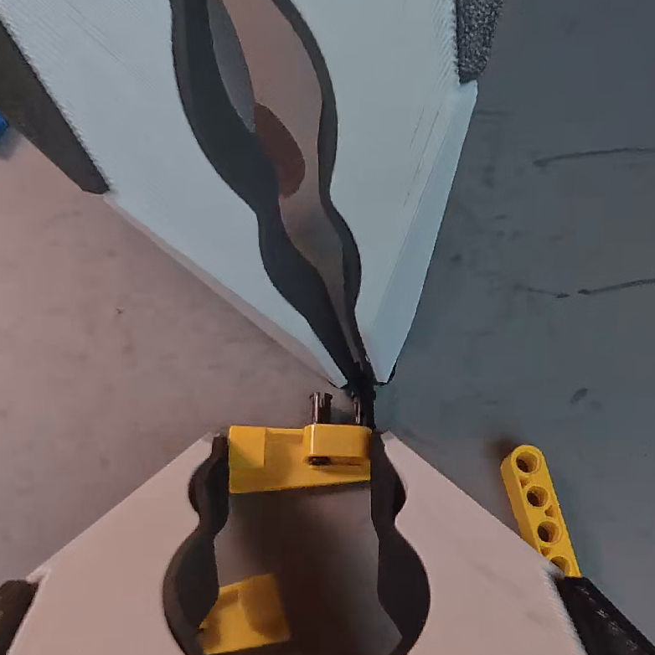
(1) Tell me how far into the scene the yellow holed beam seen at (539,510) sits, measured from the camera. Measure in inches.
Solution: 5.7 in.
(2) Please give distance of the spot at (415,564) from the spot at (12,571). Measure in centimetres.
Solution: 9.4 cm.
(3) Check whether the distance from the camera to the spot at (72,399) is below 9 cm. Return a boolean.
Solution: False
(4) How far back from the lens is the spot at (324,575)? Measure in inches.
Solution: 5.6 in.
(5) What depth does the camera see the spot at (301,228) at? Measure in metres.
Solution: 0.181 m.
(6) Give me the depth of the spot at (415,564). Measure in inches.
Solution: 3.7 in.
